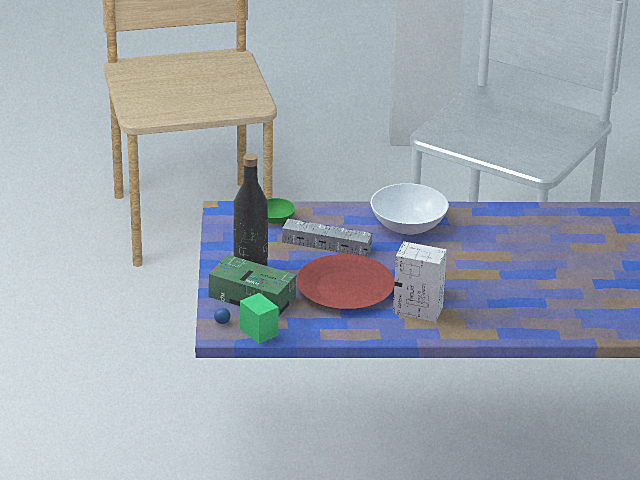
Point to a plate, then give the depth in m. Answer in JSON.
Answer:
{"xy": [345, 281], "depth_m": 4.054}

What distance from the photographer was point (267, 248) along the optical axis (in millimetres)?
4042

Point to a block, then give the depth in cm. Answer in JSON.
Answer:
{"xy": [259, 318], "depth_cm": 381.9}

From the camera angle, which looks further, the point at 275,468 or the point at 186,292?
the point at 186,292

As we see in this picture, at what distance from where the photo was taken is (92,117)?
5.925 m

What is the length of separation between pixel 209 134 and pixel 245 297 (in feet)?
6.437

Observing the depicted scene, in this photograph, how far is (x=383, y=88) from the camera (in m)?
6.135

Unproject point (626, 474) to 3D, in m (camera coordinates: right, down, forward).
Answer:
(0.753, 0.576, 4.452)

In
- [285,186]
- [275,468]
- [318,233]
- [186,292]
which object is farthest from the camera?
[285,186]

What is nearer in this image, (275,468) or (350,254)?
(350,254)

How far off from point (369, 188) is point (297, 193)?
224 mm

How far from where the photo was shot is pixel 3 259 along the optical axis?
5.206m

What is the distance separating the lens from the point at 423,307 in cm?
392.4

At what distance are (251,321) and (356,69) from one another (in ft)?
8.315

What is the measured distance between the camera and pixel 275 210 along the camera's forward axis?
4299 millimetres

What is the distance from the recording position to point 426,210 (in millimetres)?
4295

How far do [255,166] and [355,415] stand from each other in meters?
0.958

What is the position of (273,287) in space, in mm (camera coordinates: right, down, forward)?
(-101, 103, 3924)

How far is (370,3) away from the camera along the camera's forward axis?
6699 millimetres
